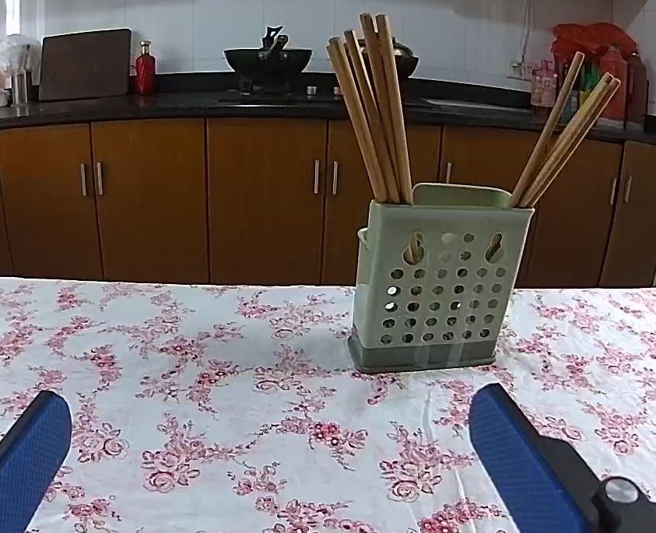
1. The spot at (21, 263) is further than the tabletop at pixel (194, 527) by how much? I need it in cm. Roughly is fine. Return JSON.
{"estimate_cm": 120}
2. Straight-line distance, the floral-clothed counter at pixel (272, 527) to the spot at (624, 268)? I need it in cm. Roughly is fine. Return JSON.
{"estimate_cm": 196}
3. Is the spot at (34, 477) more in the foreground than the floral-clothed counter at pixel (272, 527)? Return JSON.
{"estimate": true}
